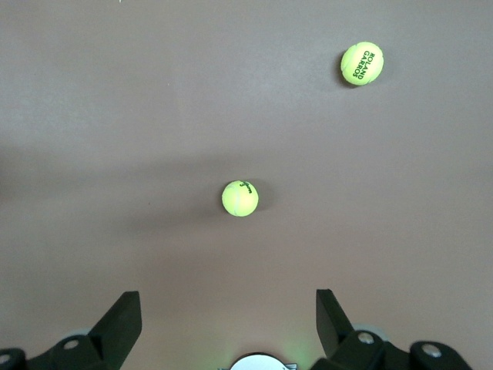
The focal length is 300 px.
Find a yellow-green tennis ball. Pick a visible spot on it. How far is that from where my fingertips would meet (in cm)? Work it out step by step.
Where the fingertips would meet: pixel (228, 294), depth ~ 16.4 cm
Yellow-green tennis ball: pixel (362, 63), depth ~ 48.0 cm
Ahead = object depth - fingertip depth = 48.0 - 16.4 = 31.6 cm
Right of the fingertips ~ 19.6 cm
Down from the fingertips ~ -25.8 cm
Straight-line distance = sqrt(ahead**2 + right**2 + down**2) = sqrt(31.6**2 + 19.6**2 + (-25.8)**2) = 45.3 cm
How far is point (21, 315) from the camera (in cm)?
67.3
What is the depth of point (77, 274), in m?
0.65
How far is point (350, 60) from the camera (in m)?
0.49
